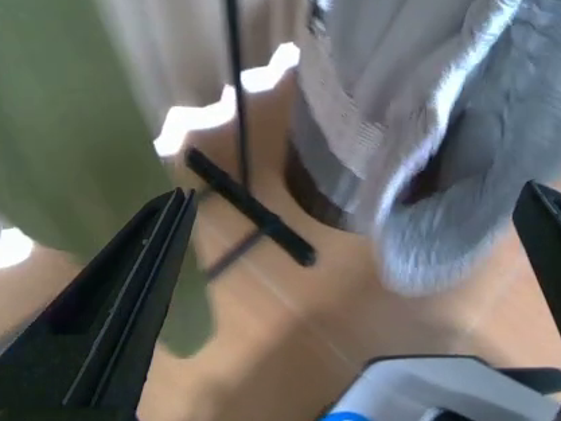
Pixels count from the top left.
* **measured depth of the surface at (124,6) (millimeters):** 696
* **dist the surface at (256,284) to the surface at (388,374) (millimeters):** 335
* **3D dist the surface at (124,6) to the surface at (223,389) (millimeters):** 636
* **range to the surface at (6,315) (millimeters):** 754
